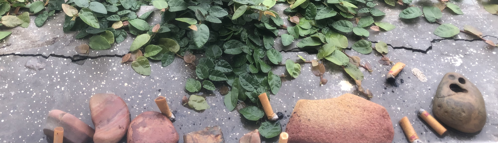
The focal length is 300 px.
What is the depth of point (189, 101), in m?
0.26
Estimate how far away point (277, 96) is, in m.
0.27
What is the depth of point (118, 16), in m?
0.32
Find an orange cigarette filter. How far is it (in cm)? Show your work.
Pixel: (432, 121)
Edge pixels: (419, 110), (443, 133)
Span in the image = √((443 - 419)² + (133 - 110)²) = 33 px
True span ≈ 2.8 cm
Distance from the camera = focal length · true span / span in the image = 300 · 2.8 / 33 = 25.5 cm
